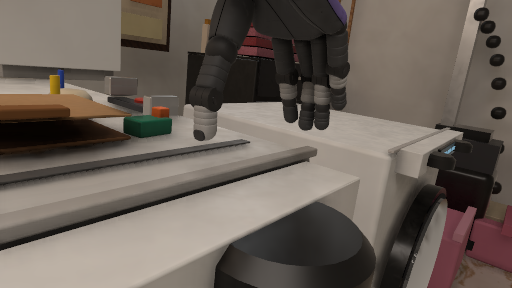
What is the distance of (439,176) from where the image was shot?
79.81 inches

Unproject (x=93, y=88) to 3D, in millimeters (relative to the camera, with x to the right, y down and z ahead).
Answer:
(-1268, -433, 2556)

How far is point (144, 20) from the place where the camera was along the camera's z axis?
2284 mm

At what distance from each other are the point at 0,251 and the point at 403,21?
9.395ft

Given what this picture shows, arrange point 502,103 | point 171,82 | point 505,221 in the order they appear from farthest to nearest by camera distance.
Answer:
point 171,82
point 502,103
point 505,221

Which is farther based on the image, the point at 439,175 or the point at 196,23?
the point at 196,23

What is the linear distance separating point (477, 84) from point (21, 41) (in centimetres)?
257.8

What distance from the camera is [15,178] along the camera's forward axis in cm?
21.6

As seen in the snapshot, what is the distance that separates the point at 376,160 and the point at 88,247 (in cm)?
64.3

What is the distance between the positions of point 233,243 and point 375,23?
285.7 centimetres

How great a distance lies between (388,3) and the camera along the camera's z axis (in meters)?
2.581

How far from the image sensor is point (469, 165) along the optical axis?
1936 millimetres

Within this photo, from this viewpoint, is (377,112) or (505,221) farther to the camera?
(377,112)

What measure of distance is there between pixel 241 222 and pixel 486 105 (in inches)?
102.75

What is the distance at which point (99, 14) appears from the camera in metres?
0.852

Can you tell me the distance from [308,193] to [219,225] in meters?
0.096

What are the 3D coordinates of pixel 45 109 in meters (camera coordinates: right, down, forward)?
(-0.164, -0.027, 0.255)

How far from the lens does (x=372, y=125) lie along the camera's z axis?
109.7cm

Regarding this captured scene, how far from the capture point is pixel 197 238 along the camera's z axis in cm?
18.5

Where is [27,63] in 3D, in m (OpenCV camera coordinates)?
(-0.528, -0.186, 0.757)

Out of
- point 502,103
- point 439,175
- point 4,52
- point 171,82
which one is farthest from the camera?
point 171,82

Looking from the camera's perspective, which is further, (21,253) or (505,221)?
(505,221)

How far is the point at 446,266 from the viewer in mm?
1523
